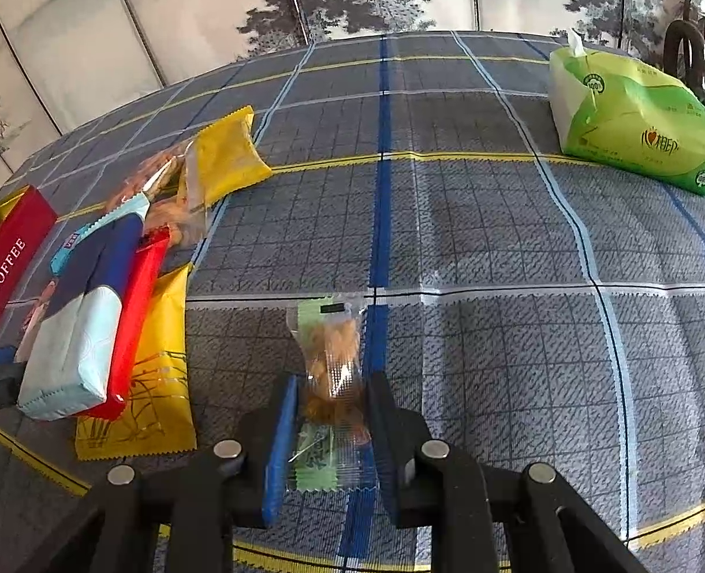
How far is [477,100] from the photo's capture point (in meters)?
0.25

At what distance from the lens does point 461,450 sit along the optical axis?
3.01 inches

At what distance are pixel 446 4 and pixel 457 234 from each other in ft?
3.08

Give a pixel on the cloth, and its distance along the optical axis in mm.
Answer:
(508,350), 125 mm

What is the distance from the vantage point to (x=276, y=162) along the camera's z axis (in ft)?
0.77

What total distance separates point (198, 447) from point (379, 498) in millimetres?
73

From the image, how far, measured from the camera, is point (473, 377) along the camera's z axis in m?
0.12

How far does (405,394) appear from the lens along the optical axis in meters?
0.12

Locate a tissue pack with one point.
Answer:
(630, 125)

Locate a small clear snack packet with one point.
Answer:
[333,374]

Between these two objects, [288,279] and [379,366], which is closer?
[379,366]

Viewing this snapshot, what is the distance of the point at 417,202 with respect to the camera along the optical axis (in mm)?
185

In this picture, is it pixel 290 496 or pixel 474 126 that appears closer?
pixel 290 496

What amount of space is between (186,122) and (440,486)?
39.9 cm

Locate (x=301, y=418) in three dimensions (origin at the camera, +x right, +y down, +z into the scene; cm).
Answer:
(-1.7, 4.5, 11.3)

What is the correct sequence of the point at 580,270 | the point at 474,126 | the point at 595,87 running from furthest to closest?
the point at 474,126 → the point at 595,87 → the point at 580,270

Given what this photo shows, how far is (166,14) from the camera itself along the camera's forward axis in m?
0.68

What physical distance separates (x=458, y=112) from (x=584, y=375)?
8.28 inches

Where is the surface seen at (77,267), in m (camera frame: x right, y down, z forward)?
(-0.134, -0.009, 0.136)

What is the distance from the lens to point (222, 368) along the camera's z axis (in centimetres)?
14.3
